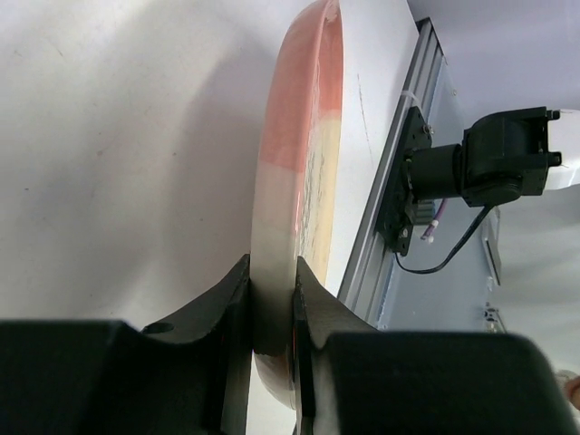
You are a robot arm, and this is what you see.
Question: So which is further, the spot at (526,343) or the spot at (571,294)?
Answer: the spot at (571,294)

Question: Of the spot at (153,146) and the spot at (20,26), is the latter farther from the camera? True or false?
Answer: false

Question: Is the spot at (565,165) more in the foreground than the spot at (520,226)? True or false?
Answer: true

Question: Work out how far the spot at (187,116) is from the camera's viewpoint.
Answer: 21.1cm

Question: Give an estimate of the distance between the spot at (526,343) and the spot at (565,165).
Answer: 36.1cm

